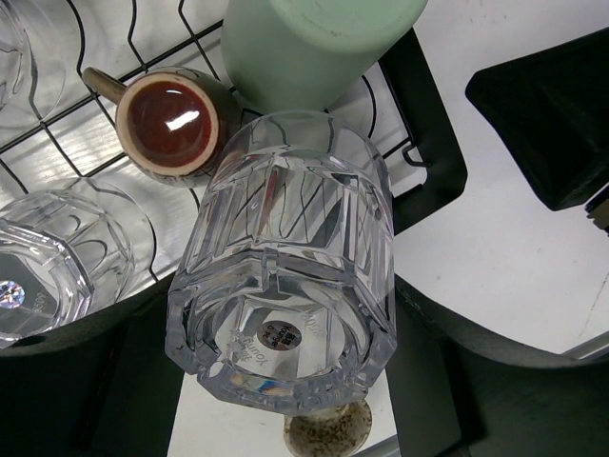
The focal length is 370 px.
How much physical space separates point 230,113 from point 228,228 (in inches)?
3.69

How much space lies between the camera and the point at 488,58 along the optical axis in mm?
286

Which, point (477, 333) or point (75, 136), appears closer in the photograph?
point (477, 333)

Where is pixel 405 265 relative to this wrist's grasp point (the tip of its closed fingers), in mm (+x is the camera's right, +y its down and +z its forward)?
(93, 11, 166)

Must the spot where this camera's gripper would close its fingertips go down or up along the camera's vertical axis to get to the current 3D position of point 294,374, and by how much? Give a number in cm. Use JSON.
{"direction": "down", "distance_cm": 2.3}

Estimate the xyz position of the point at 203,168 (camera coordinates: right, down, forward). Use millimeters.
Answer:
(-44, -27, 164)

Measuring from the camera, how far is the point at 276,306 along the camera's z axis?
0.095m

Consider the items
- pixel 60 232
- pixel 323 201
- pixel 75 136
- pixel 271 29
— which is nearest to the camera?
pixel 323 201

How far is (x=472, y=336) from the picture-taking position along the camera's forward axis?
0.264ft

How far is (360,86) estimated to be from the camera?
0.262 metres

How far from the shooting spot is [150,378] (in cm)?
10.0

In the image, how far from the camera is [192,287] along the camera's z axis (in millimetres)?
92

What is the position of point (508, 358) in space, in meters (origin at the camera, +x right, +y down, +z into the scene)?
(0.035, 0.022, 0.063)

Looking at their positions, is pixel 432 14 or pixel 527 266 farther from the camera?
pixel 527 266

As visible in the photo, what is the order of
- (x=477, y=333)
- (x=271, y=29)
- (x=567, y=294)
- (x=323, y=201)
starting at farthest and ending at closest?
(x=567, y=294) > (x=271, y=29) > (x=323, y=201) > (x=477, y=333)

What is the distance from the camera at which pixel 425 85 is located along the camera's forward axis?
224mm

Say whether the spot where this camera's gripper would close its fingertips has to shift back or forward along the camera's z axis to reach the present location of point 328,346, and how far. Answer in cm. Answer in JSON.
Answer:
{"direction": "back", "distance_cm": 4.9}

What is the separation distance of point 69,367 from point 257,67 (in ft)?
0.494

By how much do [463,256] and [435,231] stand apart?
0.123 ft

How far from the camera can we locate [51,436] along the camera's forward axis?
6.5 centimetres

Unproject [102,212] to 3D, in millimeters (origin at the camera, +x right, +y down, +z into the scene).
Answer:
(-111, -10, 205)

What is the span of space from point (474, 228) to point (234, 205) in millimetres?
270

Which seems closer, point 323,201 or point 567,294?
point 323,201

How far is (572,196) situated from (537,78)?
0.167 feet

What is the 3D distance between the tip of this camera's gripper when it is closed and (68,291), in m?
0.101

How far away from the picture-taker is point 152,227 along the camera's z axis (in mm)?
266

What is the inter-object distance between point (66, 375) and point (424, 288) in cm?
29.9
